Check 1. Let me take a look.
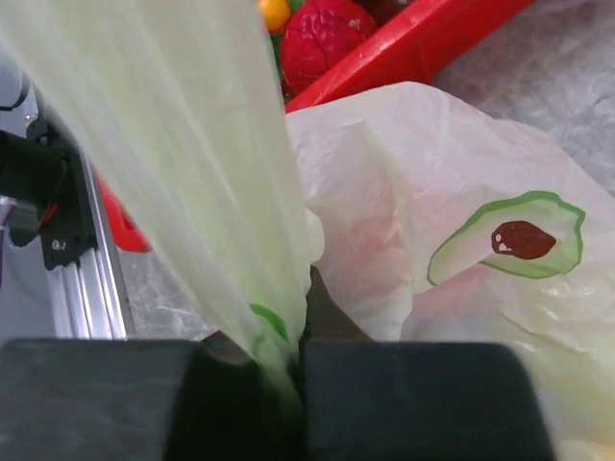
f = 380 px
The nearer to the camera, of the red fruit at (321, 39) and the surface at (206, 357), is the surface at (206, 357).
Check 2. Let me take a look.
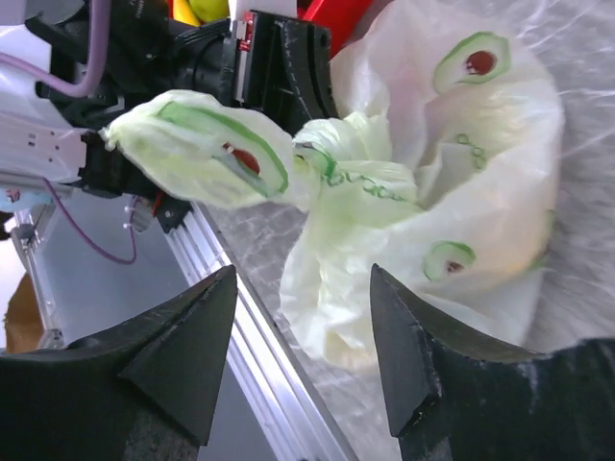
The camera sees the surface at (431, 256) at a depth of 23.4 centimetres.
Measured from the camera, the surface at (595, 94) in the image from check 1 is 21.0 centimetres away.
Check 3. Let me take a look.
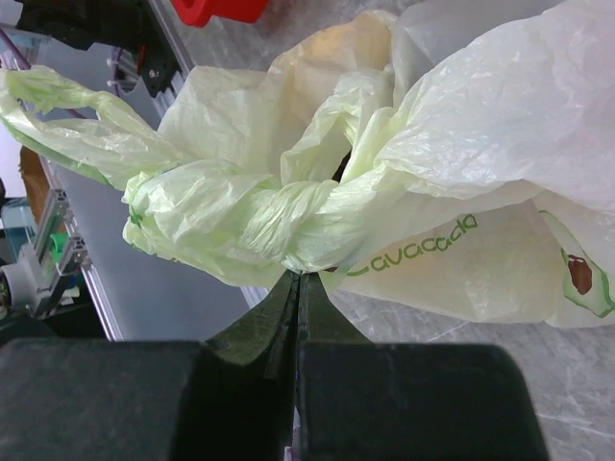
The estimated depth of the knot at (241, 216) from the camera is 12.5 centimetres.
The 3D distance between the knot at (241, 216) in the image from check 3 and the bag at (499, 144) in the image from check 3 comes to 8.2 centimetres.
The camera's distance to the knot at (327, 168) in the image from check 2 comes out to 20.3 centimetres.
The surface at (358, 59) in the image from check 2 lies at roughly 25.4 centimetres from the camera.
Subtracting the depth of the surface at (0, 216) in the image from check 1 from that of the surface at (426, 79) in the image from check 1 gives -21.2 centimetres.
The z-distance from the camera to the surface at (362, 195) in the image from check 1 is 13.7 centimetres.
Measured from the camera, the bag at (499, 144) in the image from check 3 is 10.8 centimetres away.
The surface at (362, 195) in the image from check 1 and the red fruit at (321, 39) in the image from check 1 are 11.9 centimetres apart.
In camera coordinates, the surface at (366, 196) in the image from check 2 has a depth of 21.3 centimetres.
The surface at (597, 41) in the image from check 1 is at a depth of 21.4 centimetres.
